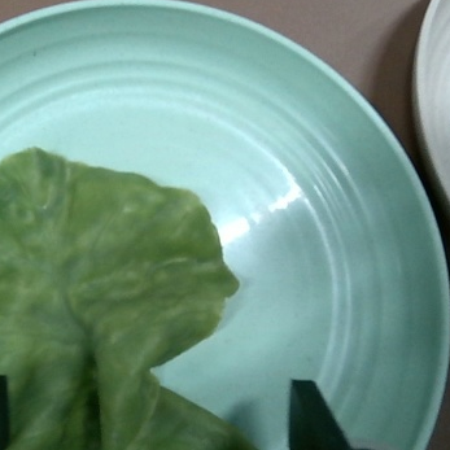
<question>You're trying to reach the mint green plate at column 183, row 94. Move left or right? Answer in a sentence.</question>
<answer>Relative to the gripper, the mint green plate is on the right.</answer>
<question>Advance the TCP 9.2 centimeters along its approach direction: would it remain short of the mint green plate? Return a boolean.</question>
<answer>false</answer>
<question>For alignment with the mint green plate, how much vertical motion in the tool frame does the gripper need in cm? A rough figure will do. Answer in a sentence.</question>
<answer>In the gripper frame, the vertical correction needed to align with the mint green plate is 11 centimeters up.</answer>
